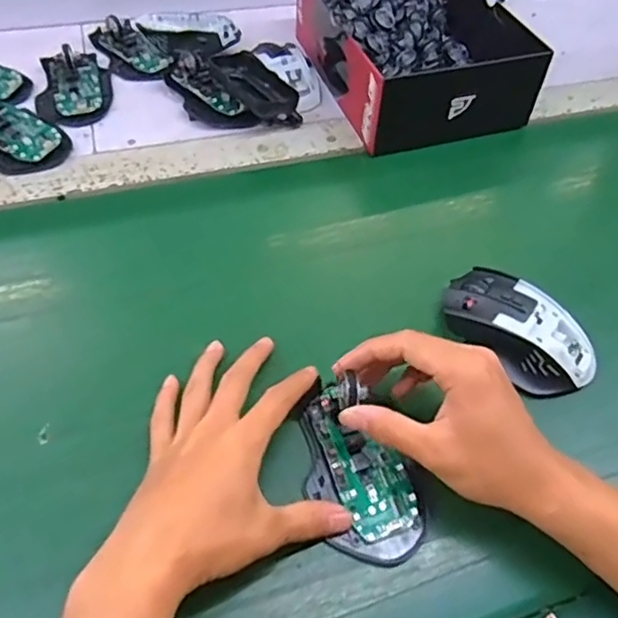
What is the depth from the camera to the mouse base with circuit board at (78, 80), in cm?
62.1
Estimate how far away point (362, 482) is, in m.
0.36
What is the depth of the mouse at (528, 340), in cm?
44.3
